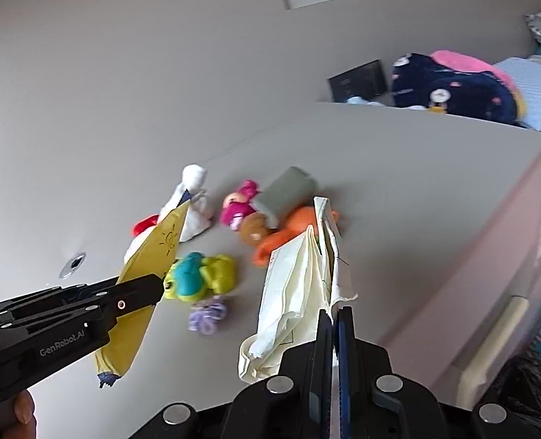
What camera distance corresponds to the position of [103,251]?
0.484 meters

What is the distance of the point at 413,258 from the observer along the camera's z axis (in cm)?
23.8

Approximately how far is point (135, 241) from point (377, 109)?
0.428m

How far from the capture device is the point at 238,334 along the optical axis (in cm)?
24.7

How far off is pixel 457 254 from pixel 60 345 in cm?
25.9

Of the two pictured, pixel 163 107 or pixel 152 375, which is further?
pixel 163 107

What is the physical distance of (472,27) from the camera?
0.869m

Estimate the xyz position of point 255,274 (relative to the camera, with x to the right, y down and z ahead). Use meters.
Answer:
(-0.014, 0.049, 0.295)

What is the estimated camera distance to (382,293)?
22.4cm

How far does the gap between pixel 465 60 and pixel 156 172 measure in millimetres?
709

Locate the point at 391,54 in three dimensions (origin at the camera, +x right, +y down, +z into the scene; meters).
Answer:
(0.293, -0.434, 0.741)

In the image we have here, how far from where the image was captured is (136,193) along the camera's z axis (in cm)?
56.6

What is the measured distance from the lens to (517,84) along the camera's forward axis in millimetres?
680

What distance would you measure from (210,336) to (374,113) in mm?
430

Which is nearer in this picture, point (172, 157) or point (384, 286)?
point (384, 286)

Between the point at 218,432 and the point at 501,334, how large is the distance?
1.765 feet

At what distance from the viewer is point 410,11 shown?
2.371 ft

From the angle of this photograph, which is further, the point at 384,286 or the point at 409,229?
the point at 409,229

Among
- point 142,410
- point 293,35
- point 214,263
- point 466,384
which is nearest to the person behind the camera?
point 142,410

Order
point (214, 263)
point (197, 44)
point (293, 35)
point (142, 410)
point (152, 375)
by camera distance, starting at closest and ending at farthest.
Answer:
point (142, 410) → point (152, 375) → point (214, 263) → point (197, 44) → point (293, 35)

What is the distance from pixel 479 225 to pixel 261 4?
567 millimetres

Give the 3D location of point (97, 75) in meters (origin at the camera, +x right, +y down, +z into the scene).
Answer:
(-0.297, -0.237, 0.461)

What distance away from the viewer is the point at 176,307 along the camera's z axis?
0.993 feet
